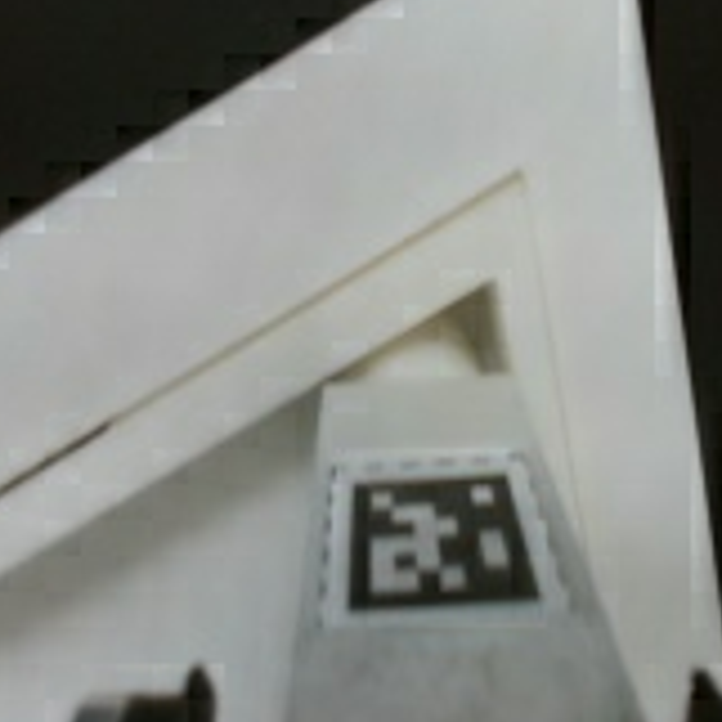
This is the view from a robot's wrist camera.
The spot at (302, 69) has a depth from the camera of ten centimetres.
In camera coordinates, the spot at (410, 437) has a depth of ten centimetres.
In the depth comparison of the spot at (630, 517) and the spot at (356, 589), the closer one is the spot at (356, 589).
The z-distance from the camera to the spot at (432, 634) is seven centimetres.
